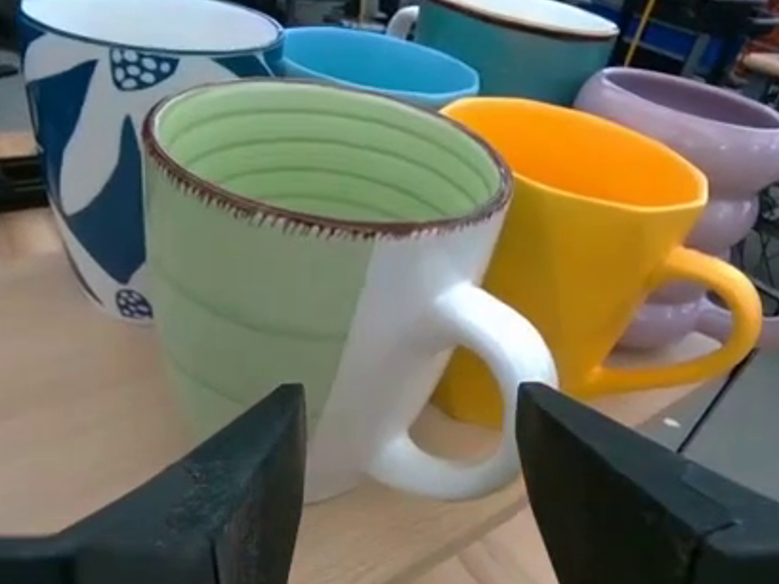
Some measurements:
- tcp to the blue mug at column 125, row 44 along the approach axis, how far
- About 8.4 centimetres
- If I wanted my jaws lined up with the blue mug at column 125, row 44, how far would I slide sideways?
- Left 7.4 centimetres
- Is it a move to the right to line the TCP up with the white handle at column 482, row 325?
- Yep
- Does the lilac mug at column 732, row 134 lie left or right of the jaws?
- Right
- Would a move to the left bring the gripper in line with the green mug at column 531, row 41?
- Nope
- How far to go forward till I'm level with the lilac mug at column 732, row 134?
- About 13.1 centimetres
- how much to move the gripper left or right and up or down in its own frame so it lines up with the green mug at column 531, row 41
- Right 6.1 centimetres, then up 6.6 centimetres
